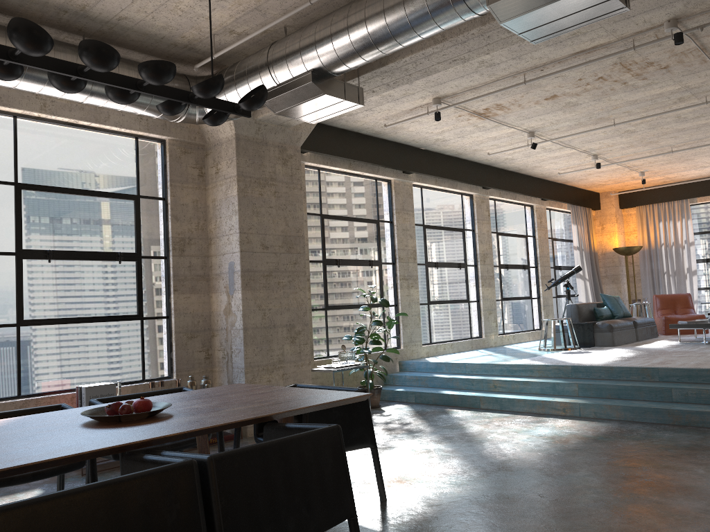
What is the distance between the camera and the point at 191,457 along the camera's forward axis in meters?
2.33

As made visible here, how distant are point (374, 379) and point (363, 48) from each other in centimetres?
505

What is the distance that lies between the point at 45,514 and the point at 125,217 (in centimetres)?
472

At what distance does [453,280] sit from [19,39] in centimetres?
825

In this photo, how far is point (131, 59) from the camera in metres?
6.01

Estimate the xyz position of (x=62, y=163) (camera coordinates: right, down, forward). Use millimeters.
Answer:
(-2746, -961, 5778)

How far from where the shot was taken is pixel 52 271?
221 inches

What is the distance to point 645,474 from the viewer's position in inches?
167

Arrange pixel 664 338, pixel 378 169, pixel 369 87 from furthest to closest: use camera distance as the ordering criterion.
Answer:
1. pixel 664 338
2. pixel 378 169
3. pixel 369 87

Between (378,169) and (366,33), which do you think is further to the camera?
(378,169)

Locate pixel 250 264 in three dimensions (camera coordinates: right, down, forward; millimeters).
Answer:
(-1096, -11, 6459)

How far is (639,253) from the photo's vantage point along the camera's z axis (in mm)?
14149

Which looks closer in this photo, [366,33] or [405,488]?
[405,488]

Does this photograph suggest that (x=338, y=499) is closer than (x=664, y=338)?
Yes

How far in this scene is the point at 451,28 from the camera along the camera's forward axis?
190 inches

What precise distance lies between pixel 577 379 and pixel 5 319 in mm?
5873

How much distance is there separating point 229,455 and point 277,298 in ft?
14.4

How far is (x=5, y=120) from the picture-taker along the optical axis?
545cm

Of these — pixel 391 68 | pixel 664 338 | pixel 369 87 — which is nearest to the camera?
pixel 391 68

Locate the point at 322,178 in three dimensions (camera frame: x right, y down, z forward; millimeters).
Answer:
(-433, -1177, 8249)

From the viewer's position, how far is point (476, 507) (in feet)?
12.3

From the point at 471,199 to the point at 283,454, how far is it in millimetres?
8923

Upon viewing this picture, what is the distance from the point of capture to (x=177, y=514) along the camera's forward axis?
212cm
